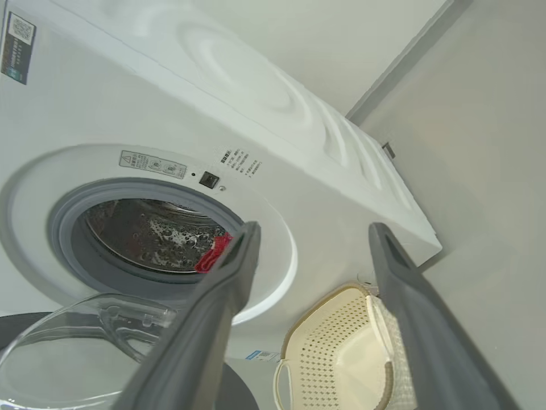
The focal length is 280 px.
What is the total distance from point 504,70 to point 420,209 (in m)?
0.359

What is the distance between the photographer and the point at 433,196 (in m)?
0.589

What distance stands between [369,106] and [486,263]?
681 mm

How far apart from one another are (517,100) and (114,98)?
68.3 centimetres

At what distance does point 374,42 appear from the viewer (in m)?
0.794

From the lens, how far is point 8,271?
18.31 inches

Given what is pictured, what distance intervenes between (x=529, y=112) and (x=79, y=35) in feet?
2.253

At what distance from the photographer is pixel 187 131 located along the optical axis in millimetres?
336

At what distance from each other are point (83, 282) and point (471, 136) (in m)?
0.816

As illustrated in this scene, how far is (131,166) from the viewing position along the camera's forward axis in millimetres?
383

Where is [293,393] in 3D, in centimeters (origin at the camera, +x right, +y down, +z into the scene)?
(3.8, 37.9, 53.3)

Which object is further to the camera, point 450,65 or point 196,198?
point 450,65

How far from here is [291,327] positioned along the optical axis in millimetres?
593

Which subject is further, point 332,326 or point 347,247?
point 332,326

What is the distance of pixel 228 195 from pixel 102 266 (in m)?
0.306

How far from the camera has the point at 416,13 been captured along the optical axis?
0.745 metres

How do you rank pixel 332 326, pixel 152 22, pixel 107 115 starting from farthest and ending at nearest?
1. pixel 332 326
2. pixel 152 22
3. pixel 107 115

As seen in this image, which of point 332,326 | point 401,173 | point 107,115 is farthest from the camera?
point 401,173

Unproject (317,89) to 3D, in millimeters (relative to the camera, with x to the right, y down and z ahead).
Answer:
(138, -358, 882)

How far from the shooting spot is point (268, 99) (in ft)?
1.488

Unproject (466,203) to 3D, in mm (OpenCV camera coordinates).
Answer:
(379, -5, 513)

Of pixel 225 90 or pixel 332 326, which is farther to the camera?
pixel 332 326

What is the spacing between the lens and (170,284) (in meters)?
0.600
